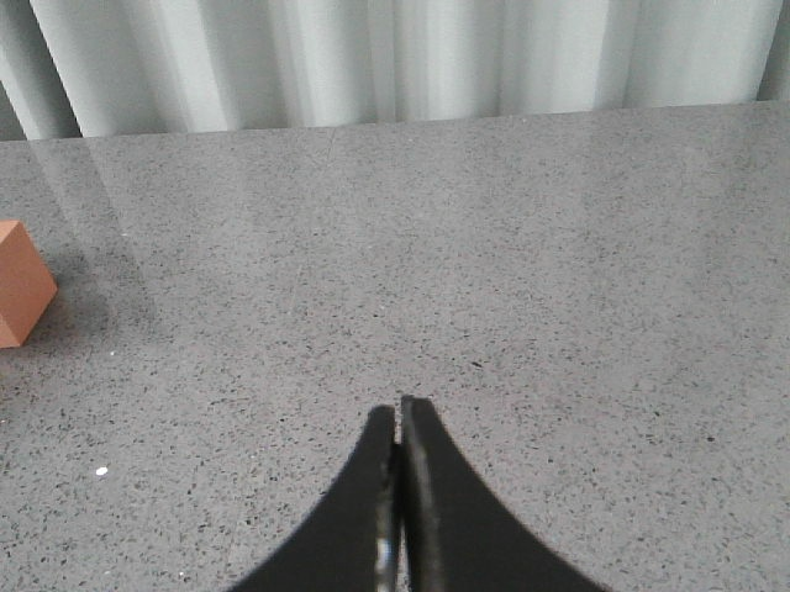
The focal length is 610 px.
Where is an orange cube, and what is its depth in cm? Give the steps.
Location: (29, 289)
Opposite edges: (28, 236), (28, 336)
Size in pixels = 336 - 236 = 100 px
True size ≈ 6.8 cm
Depth = focal length · true size / size in pixels = 610 · 6.8 / 100 = 41.5 cm
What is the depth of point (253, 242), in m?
0.481
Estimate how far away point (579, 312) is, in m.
0.395
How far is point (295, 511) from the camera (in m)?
0.295
